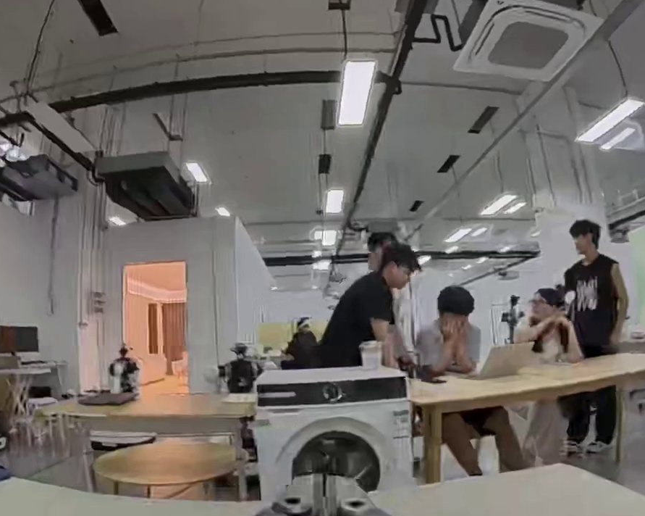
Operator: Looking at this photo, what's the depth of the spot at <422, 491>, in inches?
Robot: 37.8 inches from the camera.
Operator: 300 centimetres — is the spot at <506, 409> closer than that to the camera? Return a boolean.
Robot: True
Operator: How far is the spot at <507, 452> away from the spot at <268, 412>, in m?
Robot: 1.434 metres or so.
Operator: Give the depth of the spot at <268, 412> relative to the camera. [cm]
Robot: Around 144.6 centimetres.
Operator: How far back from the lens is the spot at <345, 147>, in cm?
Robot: Approximately 921.8 centimetres.
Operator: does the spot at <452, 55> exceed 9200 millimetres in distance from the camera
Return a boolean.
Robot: False
